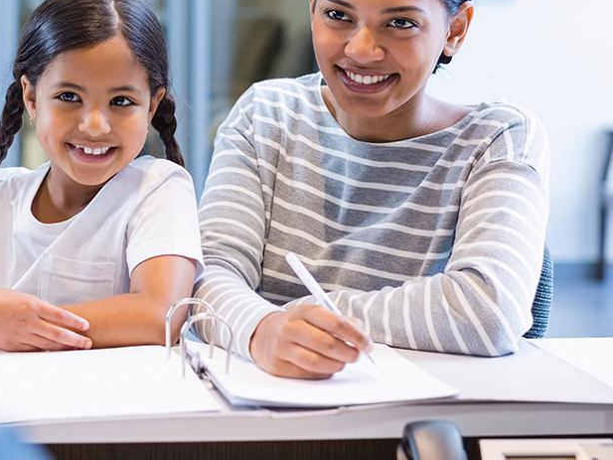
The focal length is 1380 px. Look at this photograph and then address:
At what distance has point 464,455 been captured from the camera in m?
1.28

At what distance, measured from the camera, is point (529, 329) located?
1.85m

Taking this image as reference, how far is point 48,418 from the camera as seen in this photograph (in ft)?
4.17

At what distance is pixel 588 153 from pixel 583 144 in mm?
48

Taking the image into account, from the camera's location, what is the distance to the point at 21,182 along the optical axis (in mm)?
2010

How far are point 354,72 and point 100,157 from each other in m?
0.36

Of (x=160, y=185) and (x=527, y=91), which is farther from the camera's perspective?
(x=527, y=91)

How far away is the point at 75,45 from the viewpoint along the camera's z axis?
185cm

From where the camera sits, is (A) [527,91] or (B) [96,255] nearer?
(B) [96,255]

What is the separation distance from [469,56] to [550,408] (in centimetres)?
471

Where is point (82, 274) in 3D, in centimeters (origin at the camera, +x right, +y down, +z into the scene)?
(-31, 6, 191)

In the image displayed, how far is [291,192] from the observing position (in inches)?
77.7

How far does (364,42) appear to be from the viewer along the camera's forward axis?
180cm

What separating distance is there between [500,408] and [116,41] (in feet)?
2.56

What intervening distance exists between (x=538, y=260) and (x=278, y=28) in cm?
437

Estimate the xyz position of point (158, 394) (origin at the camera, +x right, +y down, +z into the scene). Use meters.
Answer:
(-0.15, 0.17, 1.39)

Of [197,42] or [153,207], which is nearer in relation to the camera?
[153,207]

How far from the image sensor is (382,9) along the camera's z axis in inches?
71.2

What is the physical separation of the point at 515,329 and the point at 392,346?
144 mm

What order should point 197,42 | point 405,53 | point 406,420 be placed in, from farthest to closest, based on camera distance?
point 197,42 > point 405,53 > point 406,420

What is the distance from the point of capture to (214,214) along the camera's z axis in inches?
75.7

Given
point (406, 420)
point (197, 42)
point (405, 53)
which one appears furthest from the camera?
point (197, 42)

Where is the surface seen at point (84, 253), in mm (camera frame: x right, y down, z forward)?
(-309, 34, 1913)
